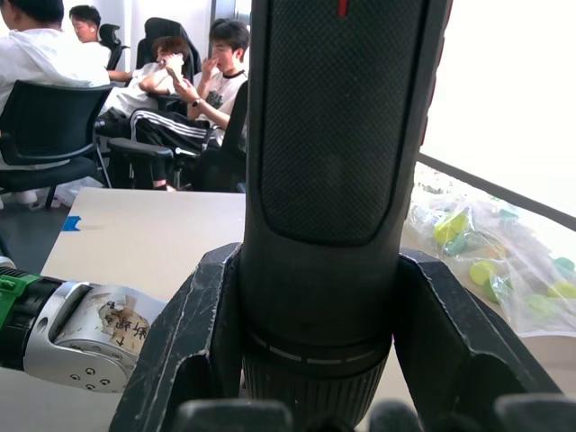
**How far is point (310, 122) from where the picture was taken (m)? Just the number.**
0.058

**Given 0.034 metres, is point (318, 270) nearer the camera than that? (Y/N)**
N.

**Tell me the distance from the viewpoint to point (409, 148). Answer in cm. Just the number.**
6.0

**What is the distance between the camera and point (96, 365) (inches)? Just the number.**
7.9

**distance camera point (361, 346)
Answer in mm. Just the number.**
76

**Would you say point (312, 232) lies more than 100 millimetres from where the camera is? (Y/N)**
N.

